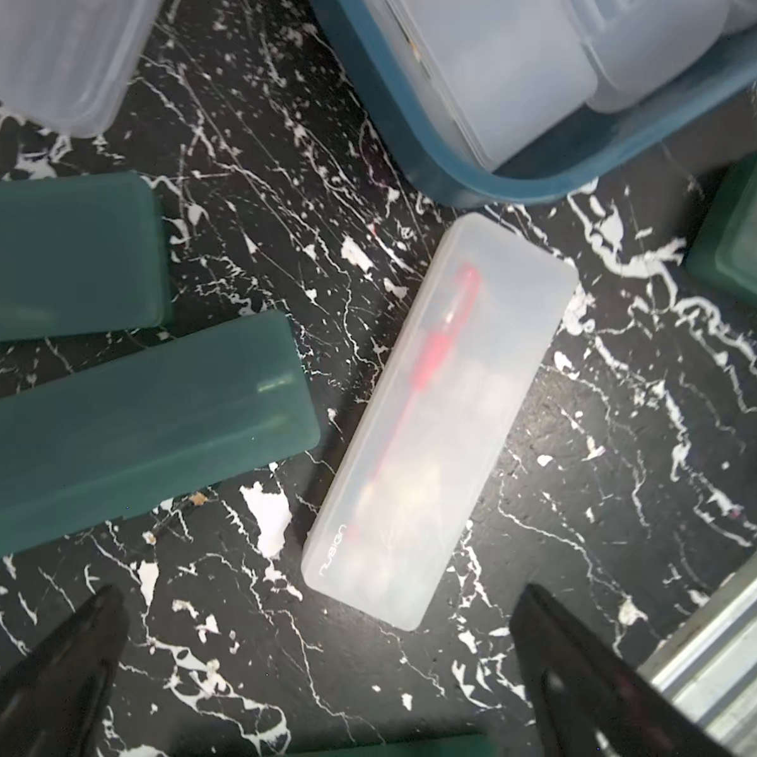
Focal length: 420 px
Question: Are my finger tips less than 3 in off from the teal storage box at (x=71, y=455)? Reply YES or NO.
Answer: NO

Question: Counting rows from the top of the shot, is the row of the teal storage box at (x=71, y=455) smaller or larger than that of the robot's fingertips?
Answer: smaller

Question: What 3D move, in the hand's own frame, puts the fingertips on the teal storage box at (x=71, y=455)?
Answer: 4.8 in left, 1.5 in down, 4.0 in forward

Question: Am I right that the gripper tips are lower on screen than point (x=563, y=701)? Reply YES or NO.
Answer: NO

